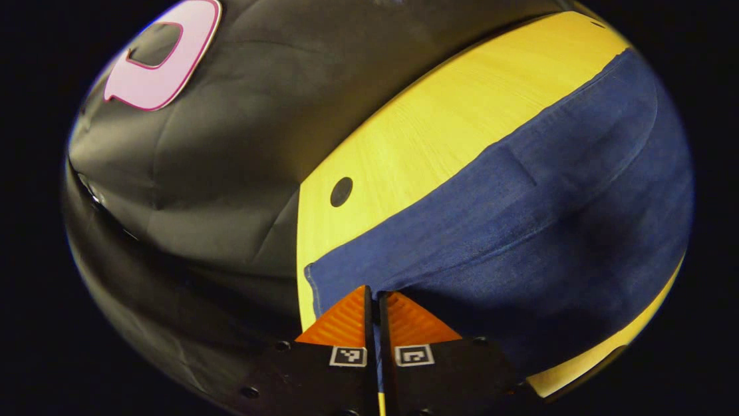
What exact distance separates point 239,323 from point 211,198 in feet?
1.273

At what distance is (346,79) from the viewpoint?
31.0 centimetres

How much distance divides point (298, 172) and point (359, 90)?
0.807 ft

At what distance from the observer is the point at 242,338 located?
381 mm

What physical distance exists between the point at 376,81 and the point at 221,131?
1.016ft

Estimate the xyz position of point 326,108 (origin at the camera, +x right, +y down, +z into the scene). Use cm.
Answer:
(-8.2, -21.2, 35.8)

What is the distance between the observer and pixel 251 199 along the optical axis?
0.478 meters

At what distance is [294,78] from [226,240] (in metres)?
0.528

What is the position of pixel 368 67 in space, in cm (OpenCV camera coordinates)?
(-0.4, -27.5, 29.4)

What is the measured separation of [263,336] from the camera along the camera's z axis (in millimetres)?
434

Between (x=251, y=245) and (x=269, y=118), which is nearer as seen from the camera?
(x=269, y=118)

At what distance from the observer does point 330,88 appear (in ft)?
1.052

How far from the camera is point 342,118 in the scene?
1.269ft

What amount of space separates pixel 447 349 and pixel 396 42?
1.424ft

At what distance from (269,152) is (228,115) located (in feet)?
0.425

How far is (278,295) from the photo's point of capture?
24.14 inches

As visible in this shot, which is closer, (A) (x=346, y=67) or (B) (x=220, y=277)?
(A) (x=346, y=67)

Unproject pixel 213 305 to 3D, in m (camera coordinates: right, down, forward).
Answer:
(-0.434, 0.309, 0.412)

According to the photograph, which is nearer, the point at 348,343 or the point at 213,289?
the point at 348,343

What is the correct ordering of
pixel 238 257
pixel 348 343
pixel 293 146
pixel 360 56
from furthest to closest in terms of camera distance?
pixel 238 257
pixel 293 146
pixel 360 56
pixel 348 343

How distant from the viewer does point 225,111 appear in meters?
0.280

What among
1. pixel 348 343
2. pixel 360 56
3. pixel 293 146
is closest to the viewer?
pixel 348 343

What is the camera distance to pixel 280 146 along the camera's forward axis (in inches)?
15.43
